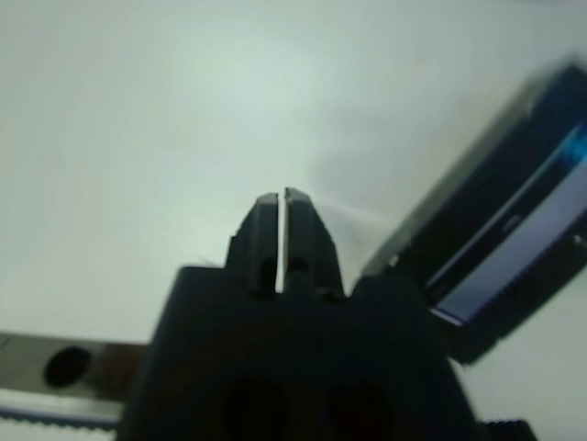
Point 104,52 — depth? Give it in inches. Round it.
About 7 inches.
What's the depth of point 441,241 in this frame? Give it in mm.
About 104 millimeters.
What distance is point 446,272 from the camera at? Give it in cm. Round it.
About 11 centimeters.
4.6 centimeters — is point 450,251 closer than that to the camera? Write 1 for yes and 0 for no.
0
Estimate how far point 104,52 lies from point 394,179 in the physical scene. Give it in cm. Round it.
About 19 centimeters.
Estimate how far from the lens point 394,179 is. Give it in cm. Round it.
About 13 centimeters.
